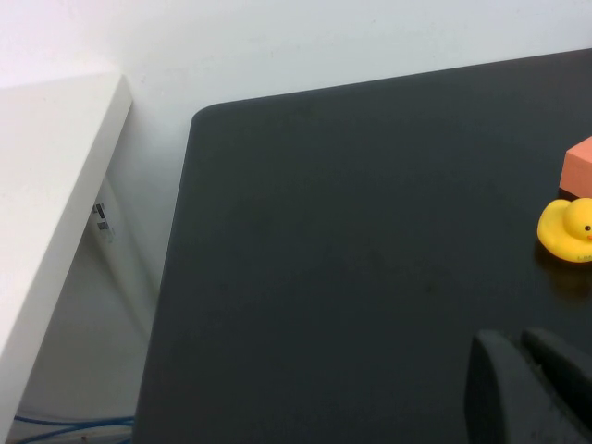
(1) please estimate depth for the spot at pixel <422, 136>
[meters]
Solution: Roughly 0.597 meters.
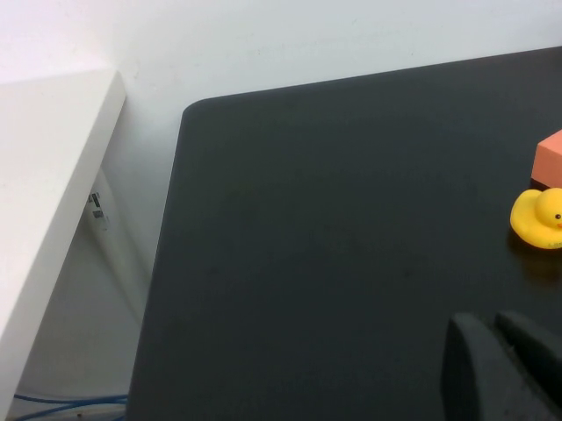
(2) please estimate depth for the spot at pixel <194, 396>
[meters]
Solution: Roughly 0.360 meters.
